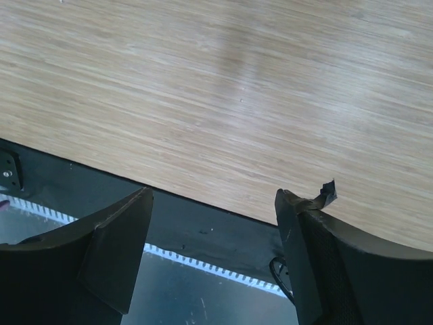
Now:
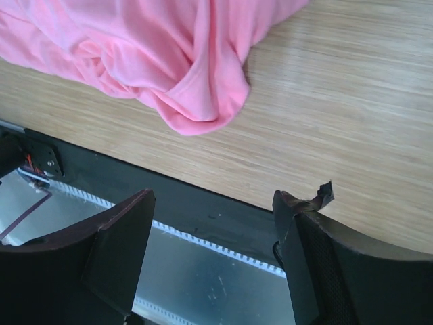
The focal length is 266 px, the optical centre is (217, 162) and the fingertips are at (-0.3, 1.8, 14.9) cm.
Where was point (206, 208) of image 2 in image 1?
[197, 223]
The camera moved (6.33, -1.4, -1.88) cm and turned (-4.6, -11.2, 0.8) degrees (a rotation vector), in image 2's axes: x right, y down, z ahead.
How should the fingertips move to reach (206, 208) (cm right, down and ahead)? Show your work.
Match in image 1: (197, 223)
Lens distortion: small
With the camera's turn undone = (197, 223) rotated by (4.6, 11.2, -0.8) degrees = (250, 201)
Parallax in x = 250 − 206 = 44 px
Pixels from centre = 250 − 217 = 33 px
Depth = (focal length × move right − pixels from centre × move ahead) / parallax = (266 × 6.33 − 33 × (-1.88)) / 44 = (1683.78 − (-62.04)) / 44 = 1745.82 / 44 = 39.7 cm
Right of the camera = (x − centre x) × depth / focal length = (206 − 217) × 39.7 / 266 = -1.6 cm
Down from the camera = (y − centre y) × depth / focal length = (208 − 162) × 39.7 / 266 = 6.9 cm
From the fingertips = (right, down, depth) − fingertips = (-1.6, 6.9, 39.7) − (-0.3, 1.8, 14.9) = (-1.3, 5.1, 24.8) cm
Would the fingertips close on that exact spot? no
